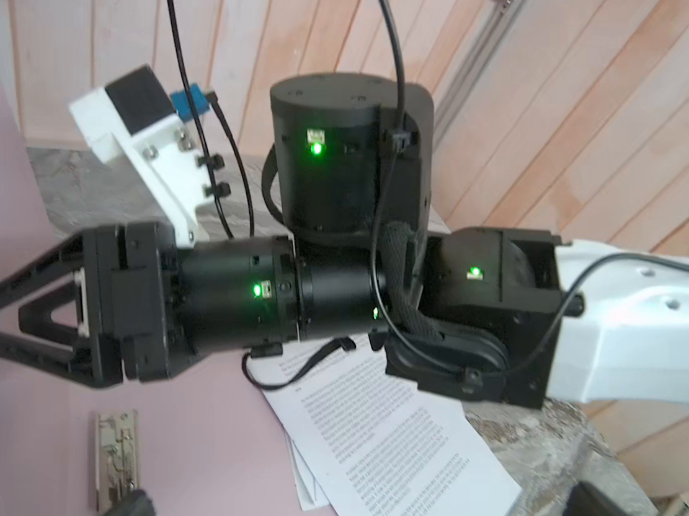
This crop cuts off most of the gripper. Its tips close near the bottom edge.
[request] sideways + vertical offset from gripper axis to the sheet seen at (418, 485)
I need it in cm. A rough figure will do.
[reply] It's 7cm to the right and 31cm down in the gripper's frame.
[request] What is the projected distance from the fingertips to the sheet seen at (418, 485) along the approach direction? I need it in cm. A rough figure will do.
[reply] 25cm from the fingertips.
